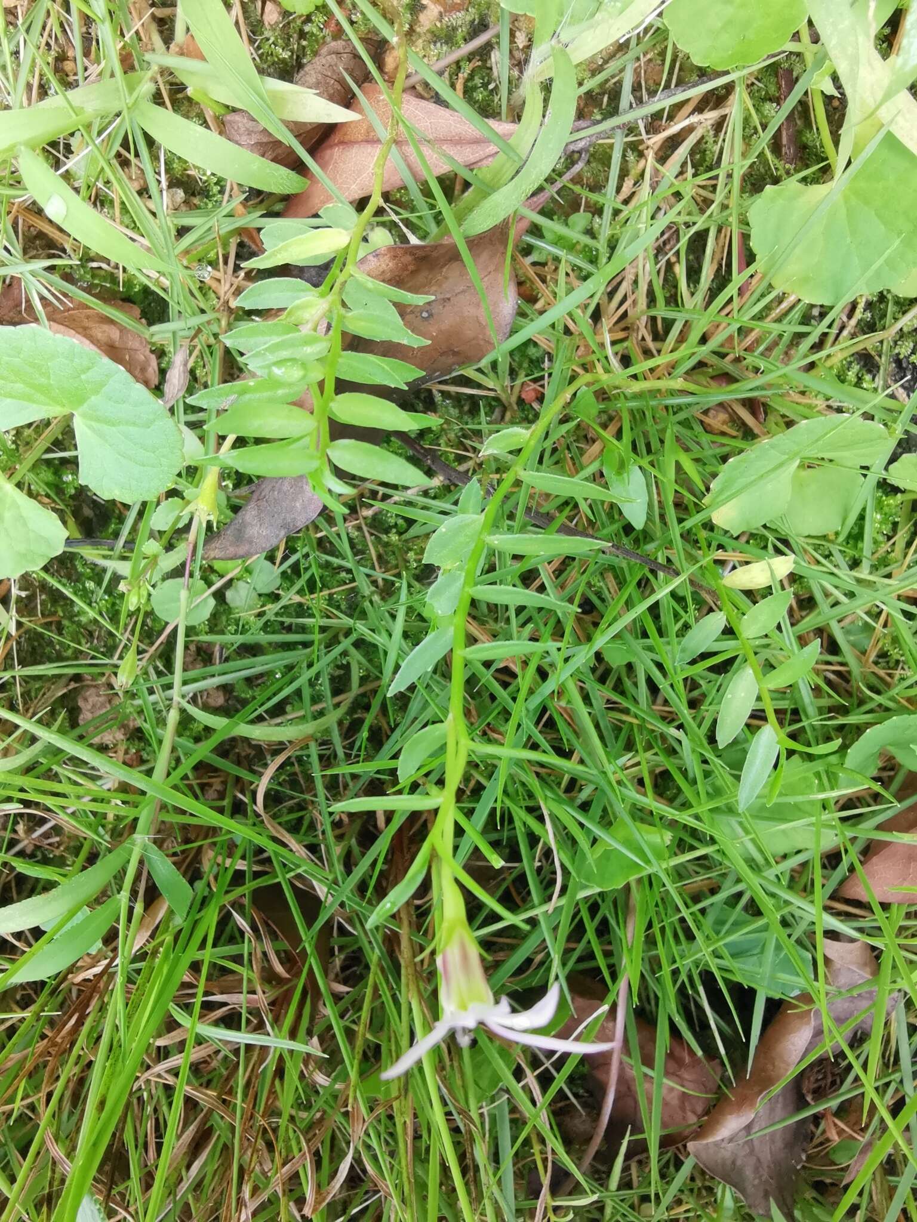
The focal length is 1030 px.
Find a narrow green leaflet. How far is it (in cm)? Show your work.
Pixel: (274, 92)
Opposite edges: (147, 58), (357, 116)
Apparent size = √((357 - 147)² + (116 - 58)²) = 218 px
Actual size ≈ 2.4 cm
Depth = focal length · actual size / apparent size = 1030 · 2.4 / 218 = 11.3 cm
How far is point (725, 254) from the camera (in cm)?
12.5
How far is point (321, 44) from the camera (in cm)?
11.9
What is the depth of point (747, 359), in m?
0.122
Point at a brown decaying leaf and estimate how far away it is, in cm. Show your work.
Pixel: (434, 361)
Opposite edges: (229, 558), (507, 229)
Apparent size = √((507 - 229)² + (558 - 229)²) = 431 px
Actual size ≈ 4.9 cm
Depth = focal length · actual size / apparent size = 1030 · 4.9 / 431 = 11.7 cm
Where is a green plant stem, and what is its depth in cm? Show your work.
Pixel: (353, 257)
Opposite edges: (320, 477), (401, 30)
Apparent size = √((401 - 320)² + (477 - 30)²) = 454 px
Actual size ≈ 4.2 cm
Depth = focal length · actual size / apparent size = 1030 · 4.2 / 454 = 9.5 cm
